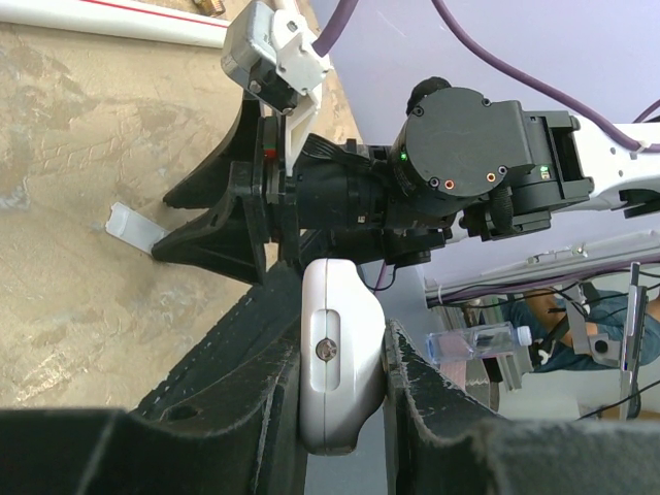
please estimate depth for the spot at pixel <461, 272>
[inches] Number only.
33.9
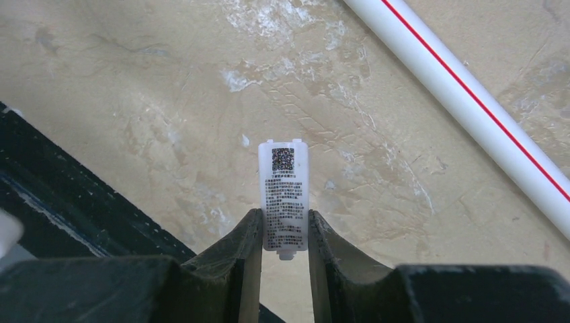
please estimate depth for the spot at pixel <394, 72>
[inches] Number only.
8.4
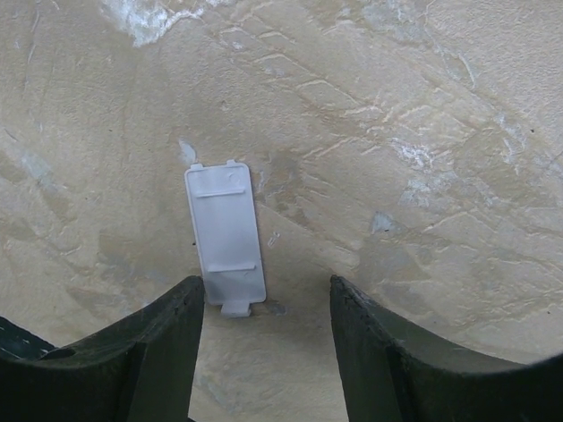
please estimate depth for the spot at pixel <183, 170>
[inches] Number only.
5.7
